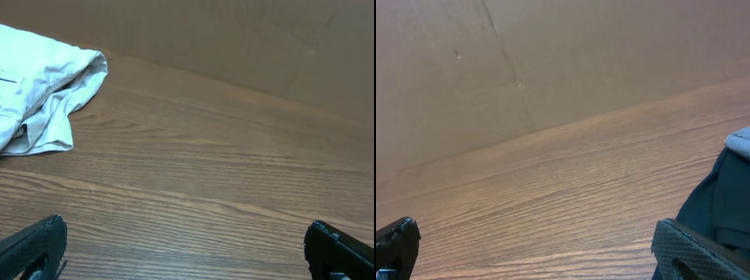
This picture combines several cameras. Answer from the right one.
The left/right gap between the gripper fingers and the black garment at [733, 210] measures 0.194 meters right.
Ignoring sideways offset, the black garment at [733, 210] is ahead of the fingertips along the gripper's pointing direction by 0.125 meters.
